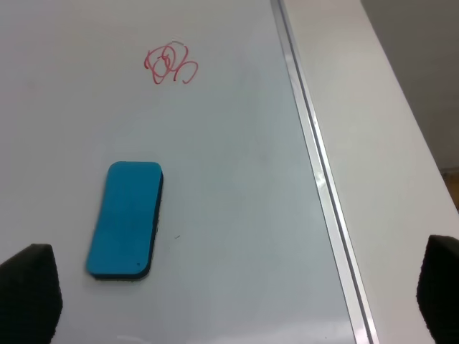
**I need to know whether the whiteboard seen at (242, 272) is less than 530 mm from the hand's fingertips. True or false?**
true

